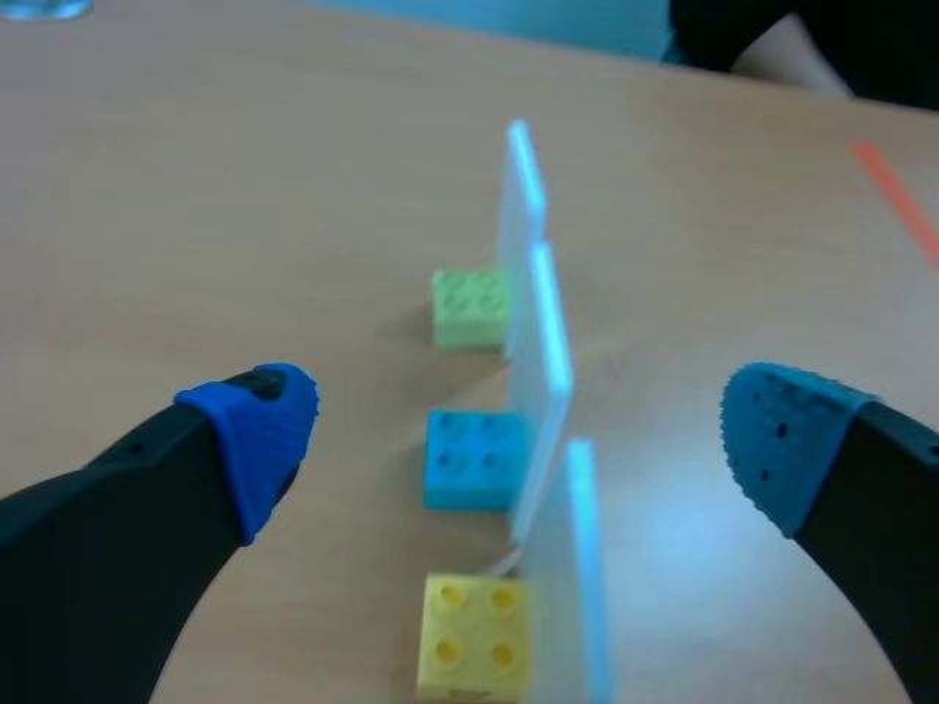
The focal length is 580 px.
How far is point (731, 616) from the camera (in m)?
0.21
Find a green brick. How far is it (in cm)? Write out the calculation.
Pixel: (473, 307)
Opposite edges: (470, 270), (470, 348)
Apparent size = 348 - 270 = 78 px
Real size ≈ 3.8 cm
Depth = focal length × real size / apparent size = 580 × 3.8 / 78 = 28.3 cm
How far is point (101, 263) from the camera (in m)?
0.29
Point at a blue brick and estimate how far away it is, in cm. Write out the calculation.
Pixel: (473, 459)
Opposite edges: (474, 510), (477, 410)
Apparent size = √((477 - 474)² + (510 - 410)²) = 100 px
Real size ≈ 3.9 cm
Depth = focal length × real size / apparent size = 580 × 3.9 / 100 = 22.6 cm
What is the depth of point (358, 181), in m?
0.37
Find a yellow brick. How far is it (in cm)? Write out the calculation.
Pixel: (473, 635)
Opposite edges: (421, 634), (529, 641)
Apparent size = √((529 - 421)² + (641 - 634)²) = 108 px
Real size ≈ 3.3 cm
Depth = focal length × real size / apparent size = 580 × 3.3 / 108 = 17.7 cm
